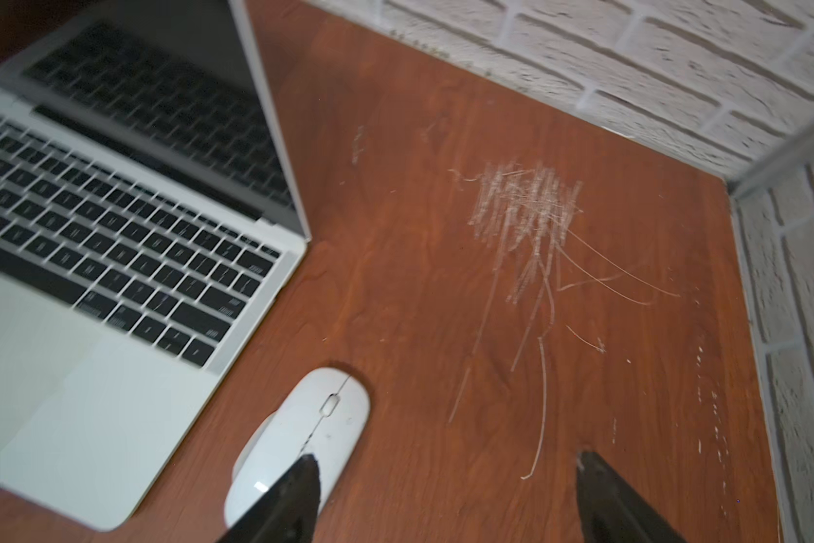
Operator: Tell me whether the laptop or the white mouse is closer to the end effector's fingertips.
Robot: Considering the laptop and the white mouse, the one nearest the gripper tips turns out to be the white mouse.
